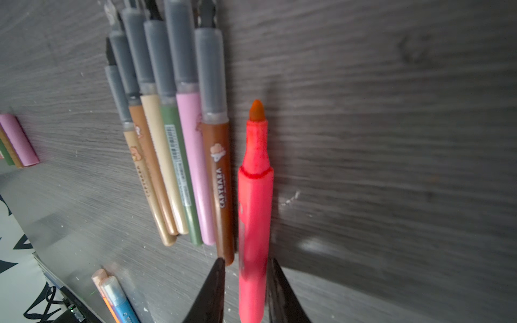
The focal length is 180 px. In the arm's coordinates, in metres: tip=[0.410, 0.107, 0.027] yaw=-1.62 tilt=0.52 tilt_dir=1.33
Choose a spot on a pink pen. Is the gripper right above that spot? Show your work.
Pink pen: pixel (255, 212)
Going straight down, the gripper lands at: (245, 266)
Gap right in the picture: about 0.006 m
Gap up in the picture: about 0.034 m
Picture right, in the arm's axes = (cos(yaw), sin(yaw)) = (cos(-1.62), sin(-1.62)) = (-0.049, -0.999)
Picture up, in the arm's axes = (-sin(yaw), cos(yaw)) = (0.999, -0.049)
Move = gap right * picture right + gap up * picture up = 0.006 * (-0.049, -0.999) + 0.034 * (0.999, -0.049) = (0.034, -0.008) m
New position = tip + move = (0.410, 0.107) + (0.034, -0.008) = (0.444, 0.099) m
Length of the move = sqrt(0.034^2 + (-0.008)^2) = 0.035 m
Lined up (within 0.02 m)? 0.035 >= 0.02, so no
